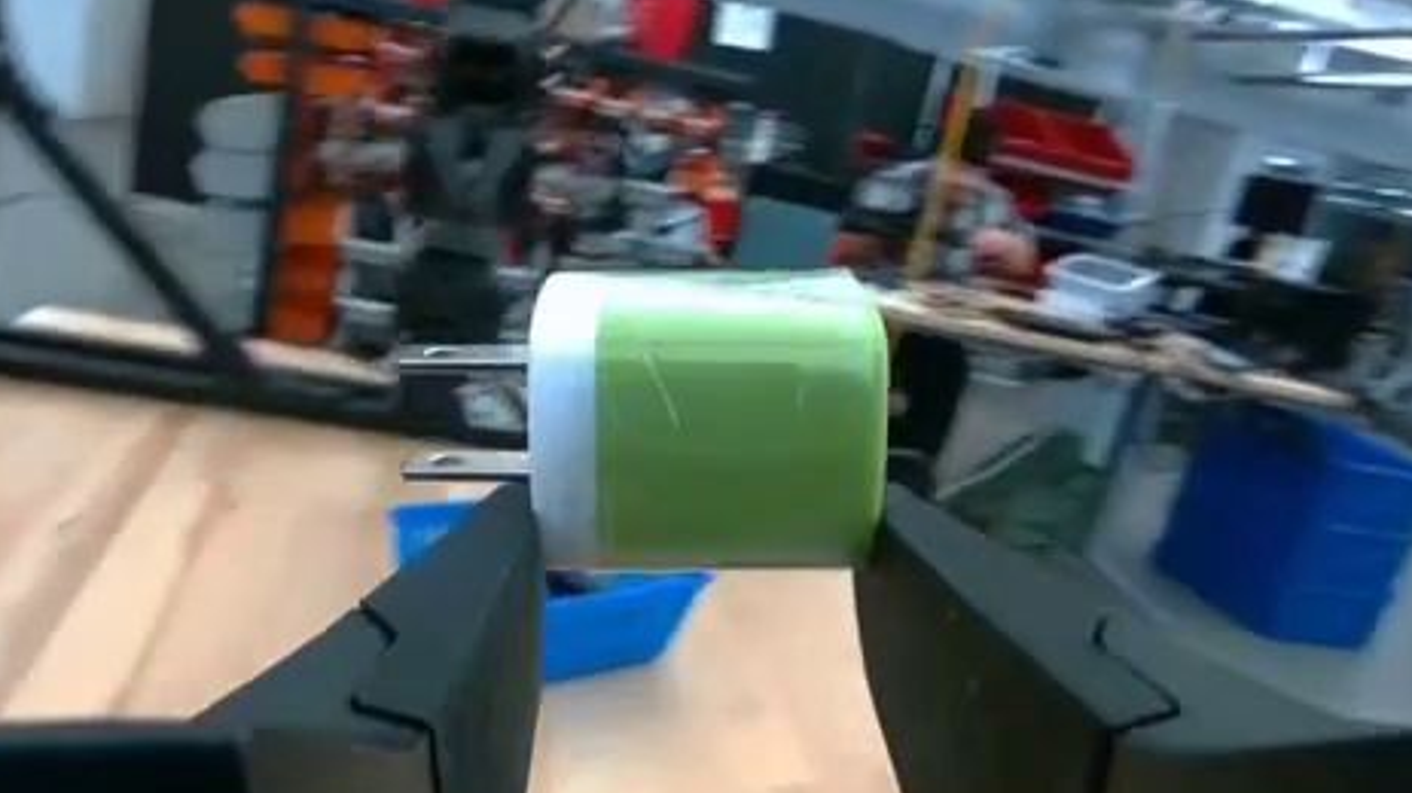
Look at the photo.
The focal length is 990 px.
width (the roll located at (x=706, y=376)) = 3.5 cm
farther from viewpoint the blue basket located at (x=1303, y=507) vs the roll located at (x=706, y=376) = The blue basket
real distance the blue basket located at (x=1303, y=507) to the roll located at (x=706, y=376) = 325.9 cm
